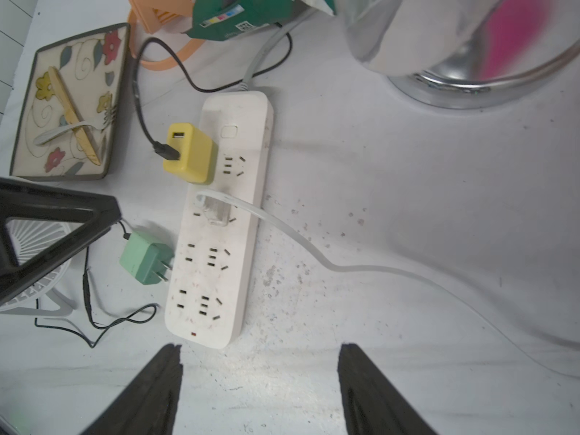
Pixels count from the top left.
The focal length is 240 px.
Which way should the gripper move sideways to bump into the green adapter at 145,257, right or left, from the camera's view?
left
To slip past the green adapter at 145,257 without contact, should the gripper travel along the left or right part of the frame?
right
